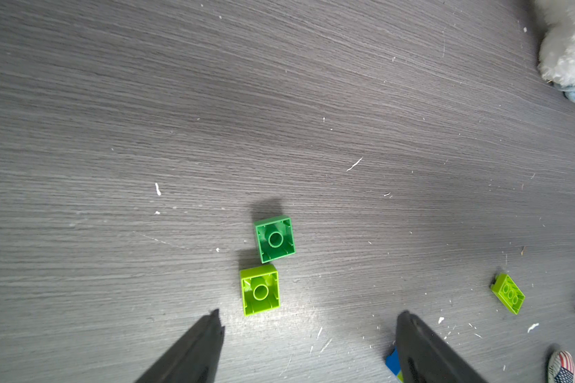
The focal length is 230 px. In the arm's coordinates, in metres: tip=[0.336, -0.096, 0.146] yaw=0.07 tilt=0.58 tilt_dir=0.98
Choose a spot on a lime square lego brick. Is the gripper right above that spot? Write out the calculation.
Lime square lego brick: pixel (260, 288)
Spot straight below the gripper: (252, 253)
Offset right in the image ≈ 0.005 m
Offset up in the image ≈ -0.028 m
Image right, in the arm's axes = (cos(yaw), sin(yaw)) = (cos(0.07), sin(0.07)) = (0.998, 0.070)
Image up, in the arm's axes = (-sin(yaw), cos(yaw)) = (-0.070, 0.998)
Move = offset right × image right + offset up × image up = 0.005 × (0.998, 0.070) + (-0.028) × (-0.070, 0.998) = (0.007, -0.028) m
Goal = tip + move = (0.336, -0.096) + (0.007, -0.028) = (0.343, -0.124) m
Length of the move = √(0.007² + (-0.028)²) = 0.029 m
Lined up (within 0.02 m)? 0.029 ≥ 0.02, so no
